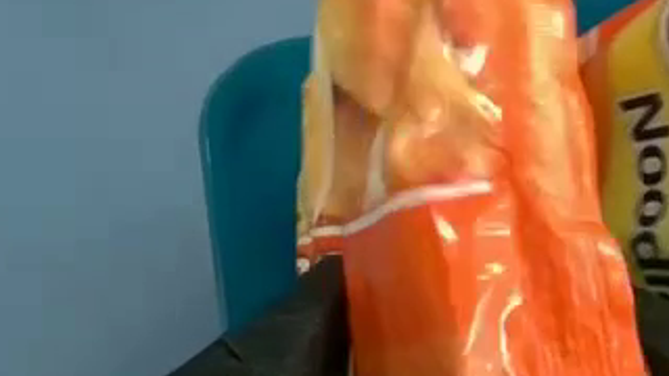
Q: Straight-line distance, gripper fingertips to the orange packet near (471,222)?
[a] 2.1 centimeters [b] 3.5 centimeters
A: b
